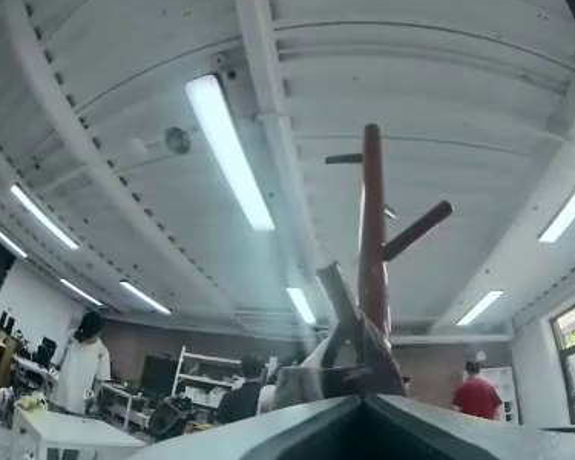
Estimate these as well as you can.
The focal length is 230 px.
1. How far is the spot at pixel [322, 65] to the spot at pixel [285, 264], in metres? Answer in JSON.
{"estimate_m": 2.22}
2. How far back from the lens is the spot at pixel [384, 255], in metres? Answer in JSON.
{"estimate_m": 0.22}
3. Taking depth into account, what's the distance between the spot at pixel [192, 181] and the spot at pixel [384, 255], in metres? Answer in JSON.
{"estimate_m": 2.34}
4. I need to know which is nearer the camera, the spot at pixel [322, 65] or the spot at pixel [342, 140]. Answer in JSON.
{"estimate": "spot at pixel [322, 65]"}
5. If I'm looking through this camera, how far away is the spot at pixel [229, 223], in metres? Answer in JSON.
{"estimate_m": 2.62}
6. Does the spot at pixel [212, 266] or the spot at pixel [192, 181] sit farther from the camera? Answer in JSON.
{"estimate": "spot at pixel [212, 266]"}
7. Distance from the spot at pixel [229, 223] to the spot at pixel [342, 140], in metres? Answer in JSON.
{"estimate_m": 1.51}
